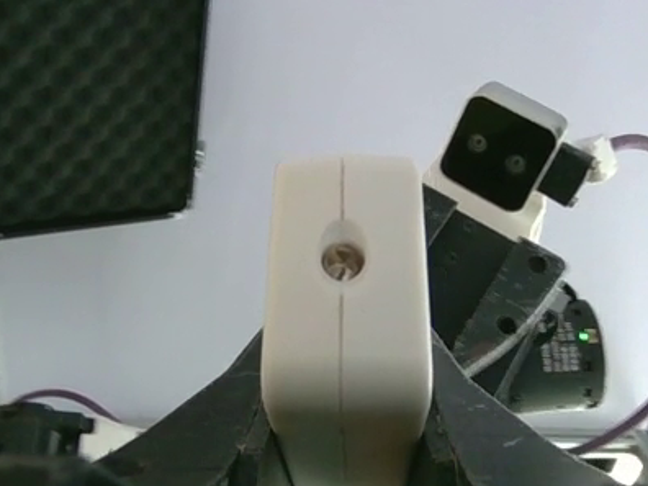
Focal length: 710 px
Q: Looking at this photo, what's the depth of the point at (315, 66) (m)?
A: Close to 0.753 m.
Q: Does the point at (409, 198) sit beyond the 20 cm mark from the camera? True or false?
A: false
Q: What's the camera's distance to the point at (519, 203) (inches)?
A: Looks like 11.7 in.
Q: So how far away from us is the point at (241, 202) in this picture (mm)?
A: Estimated at 820 mm.
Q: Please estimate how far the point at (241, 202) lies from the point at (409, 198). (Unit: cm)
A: 73.4 cm
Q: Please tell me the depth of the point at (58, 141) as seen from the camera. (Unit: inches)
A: Maybe 25.3 in.
